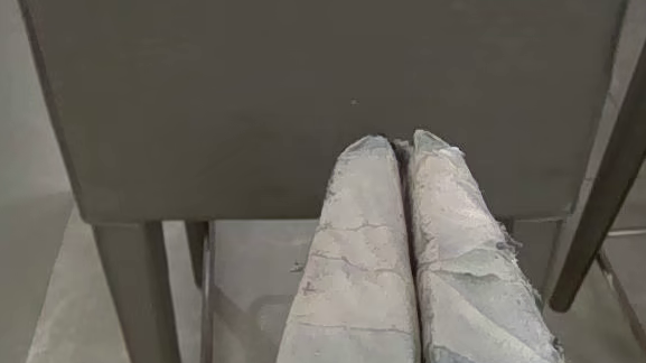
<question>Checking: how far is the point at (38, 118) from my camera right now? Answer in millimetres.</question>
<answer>1158 millimetres.</answer>
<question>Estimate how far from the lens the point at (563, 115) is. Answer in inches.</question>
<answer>About 19.8 inches.</answer>
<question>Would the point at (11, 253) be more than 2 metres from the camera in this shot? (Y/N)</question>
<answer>N.</answer>
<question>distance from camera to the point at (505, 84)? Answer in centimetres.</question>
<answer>48.5 centimetres.</answer>
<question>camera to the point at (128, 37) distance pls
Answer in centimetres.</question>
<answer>It's 45.0 centimetres away.</answer>
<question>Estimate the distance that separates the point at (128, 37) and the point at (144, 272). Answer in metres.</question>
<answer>My estimate is 0.214 metres.</answer>
